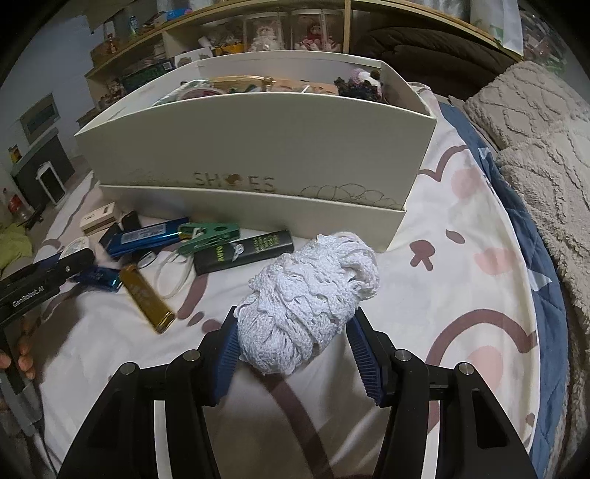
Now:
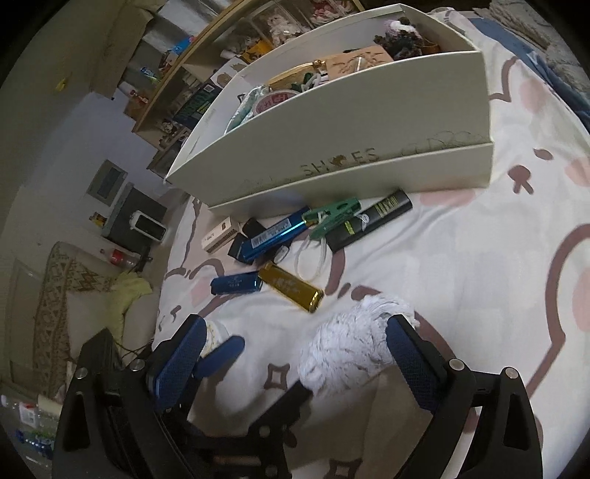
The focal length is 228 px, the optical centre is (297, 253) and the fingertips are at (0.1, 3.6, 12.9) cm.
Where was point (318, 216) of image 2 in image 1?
[193, 232]
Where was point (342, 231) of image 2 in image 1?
[211, 255]
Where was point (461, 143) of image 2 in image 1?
[369, 202]
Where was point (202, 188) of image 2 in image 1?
[100, 161]
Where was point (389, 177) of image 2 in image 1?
[280, 214]
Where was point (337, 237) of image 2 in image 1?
[205, 259]
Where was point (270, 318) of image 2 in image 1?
[118, 325]
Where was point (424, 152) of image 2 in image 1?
[325, 199]
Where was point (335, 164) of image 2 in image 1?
[229, 182]
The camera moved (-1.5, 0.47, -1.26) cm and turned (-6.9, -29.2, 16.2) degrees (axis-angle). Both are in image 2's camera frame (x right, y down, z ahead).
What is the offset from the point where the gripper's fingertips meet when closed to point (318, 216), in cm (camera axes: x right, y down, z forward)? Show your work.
Match in image 1: (193, 232)
Lens distortion: small
With the camera's turn undone = (193, 232) rotated by (6.9, 29.2, -16.2) degrees = (309, 219)
Shift in x = 309 - 318 = -9 px, too small to triangulate
Depth ≈ 19.9 cm
Right of the camera = (x - centre x) · depth / focal length = (318 - 297) · 19.9 / 228 = 1.8 cm
Down from the camera = (y - centre y) · depth / focal length = (216 - 253) · 19.9 / 228 = -3.2 cm
Offset = (right, down, depth) - fingertips = (1.8, -3.2, 19.9) - (0.1, 3.6, 12.9) = (1.7, -6.8, 7.0) cm
Between the fingers? no
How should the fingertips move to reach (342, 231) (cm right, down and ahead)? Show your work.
Match in image 1: (211, 255)
Lens distortion: too large to triangulate
Depth ≈ 18.5 cm
Right of the camera = (x - centre x) · depth / focal length = (342 - 297) · 18.5 / 228 = 3.7 cm
Down from the camera = (y - centre y) · depth / focal length = (231 - 253) · 18.5 / 228 = -1.8 cm
Offset = (right, down, depth) - fingertips = (3.7, -1.8, 18.5) - (0.1, 3.6, 12.9) = (3.6, -5.4, 5.6) cm
Between the fingers? no
